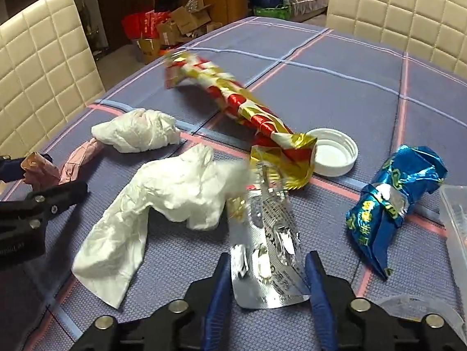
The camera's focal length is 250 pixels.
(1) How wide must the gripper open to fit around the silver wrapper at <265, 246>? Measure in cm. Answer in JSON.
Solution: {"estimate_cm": 3.4}
